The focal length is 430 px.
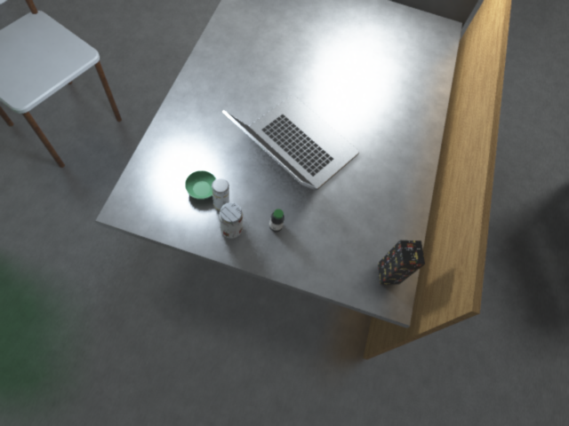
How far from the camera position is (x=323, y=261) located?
1.375 meters

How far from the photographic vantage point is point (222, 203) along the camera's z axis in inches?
53.48

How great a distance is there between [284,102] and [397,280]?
778 mm

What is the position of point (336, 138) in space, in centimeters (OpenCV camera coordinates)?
(19.2, -27.7, 157.4)

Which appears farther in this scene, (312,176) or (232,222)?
(312,176)

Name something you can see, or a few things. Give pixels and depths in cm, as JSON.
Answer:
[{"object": "box", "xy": [401, 262], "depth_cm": 118.8}, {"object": "bowl", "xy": [199, 184], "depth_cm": 144.2}, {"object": "jar", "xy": [231, 220], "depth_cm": 126.4}, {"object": "bottle", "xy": [276, 220], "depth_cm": 133.0}]

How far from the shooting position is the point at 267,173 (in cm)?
149.2

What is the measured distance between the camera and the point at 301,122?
5.212 ft

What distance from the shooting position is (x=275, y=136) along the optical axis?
5.080ft

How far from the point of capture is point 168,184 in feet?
4.705

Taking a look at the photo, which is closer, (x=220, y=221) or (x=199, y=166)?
(x=220, y=221)

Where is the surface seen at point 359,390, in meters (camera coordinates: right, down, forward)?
(0.324, 0.764, 1.840)

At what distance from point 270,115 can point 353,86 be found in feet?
1.236

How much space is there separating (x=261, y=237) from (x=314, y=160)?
13.75 inches

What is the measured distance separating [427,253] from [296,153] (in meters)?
0.580

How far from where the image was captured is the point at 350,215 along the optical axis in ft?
4.781

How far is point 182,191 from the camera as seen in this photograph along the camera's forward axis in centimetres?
142.8

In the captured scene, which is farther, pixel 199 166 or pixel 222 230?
pixel 199 166
